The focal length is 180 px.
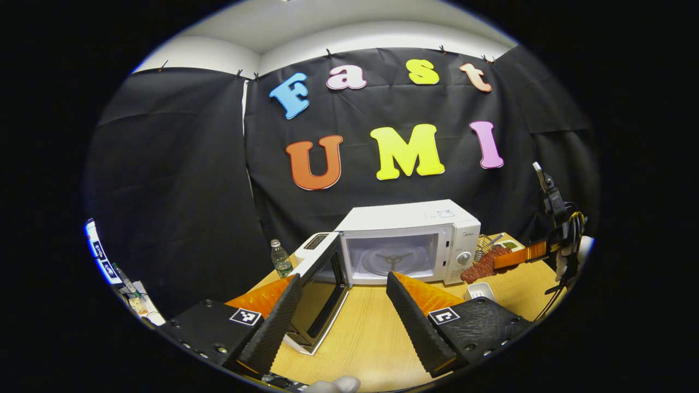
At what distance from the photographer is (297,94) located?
30.85 inches

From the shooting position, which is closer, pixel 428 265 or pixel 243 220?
pixel 428 265

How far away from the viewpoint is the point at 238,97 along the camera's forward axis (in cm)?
72.2

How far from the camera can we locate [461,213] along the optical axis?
16.16 inches

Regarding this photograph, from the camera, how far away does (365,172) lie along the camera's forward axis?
812 millimetres

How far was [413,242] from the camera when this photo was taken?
0.595 m

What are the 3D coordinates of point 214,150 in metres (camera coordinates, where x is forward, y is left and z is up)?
(0.663, 0.663, 0.274)

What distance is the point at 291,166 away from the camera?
2.789 feet

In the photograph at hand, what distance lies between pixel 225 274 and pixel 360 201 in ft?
2.769

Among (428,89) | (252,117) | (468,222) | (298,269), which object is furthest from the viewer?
(252,117)

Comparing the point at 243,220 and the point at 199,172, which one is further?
the point at 243,220

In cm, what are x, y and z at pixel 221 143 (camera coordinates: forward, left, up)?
(69.2, 64.6, 32.3)

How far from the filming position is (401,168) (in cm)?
78.4

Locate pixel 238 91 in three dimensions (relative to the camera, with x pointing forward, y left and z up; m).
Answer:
(0.714, 0.657, 0.739)

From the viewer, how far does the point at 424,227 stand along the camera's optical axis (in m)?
0.388

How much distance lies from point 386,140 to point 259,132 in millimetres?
691

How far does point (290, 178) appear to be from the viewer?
85.8cm

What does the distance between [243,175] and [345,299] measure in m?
0.818

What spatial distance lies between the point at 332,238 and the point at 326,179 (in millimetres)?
481

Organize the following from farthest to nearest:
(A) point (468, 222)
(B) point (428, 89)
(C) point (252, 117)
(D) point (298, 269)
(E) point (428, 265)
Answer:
(C) point (252, 117) → (B) point (428, 89) → (E) point (428, 265) → (A) point (468, 222) → (D) point (298, 269)

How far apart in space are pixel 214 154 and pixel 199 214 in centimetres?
34.4

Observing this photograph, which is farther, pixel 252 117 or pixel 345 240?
pixel 252 117

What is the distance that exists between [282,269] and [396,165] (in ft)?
2.257
